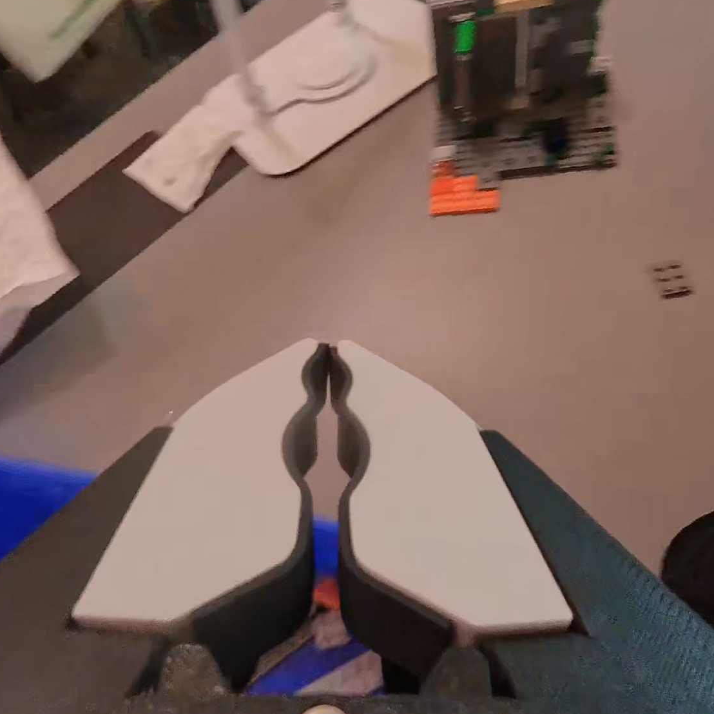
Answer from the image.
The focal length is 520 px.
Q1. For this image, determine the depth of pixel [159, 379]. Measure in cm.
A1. Around 37.9 centimetres.

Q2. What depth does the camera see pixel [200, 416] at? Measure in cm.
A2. Around 9.5 centimetres.

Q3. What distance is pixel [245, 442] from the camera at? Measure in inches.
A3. Around 3.5 inches.

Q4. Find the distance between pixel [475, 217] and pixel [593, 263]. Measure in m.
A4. Around 0.088 metres.

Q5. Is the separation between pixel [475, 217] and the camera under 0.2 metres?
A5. No.

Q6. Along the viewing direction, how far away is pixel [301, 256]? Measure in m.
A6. Around 0.407 metres.

